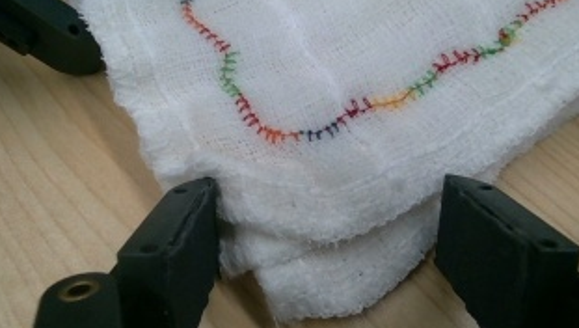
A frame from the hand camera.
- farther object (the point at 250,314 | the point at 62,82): point at 62,82
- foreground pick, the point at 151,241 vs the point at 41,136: point at 151,241
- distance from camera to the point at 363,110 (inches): 4
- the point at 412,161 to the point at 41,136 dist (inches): 4
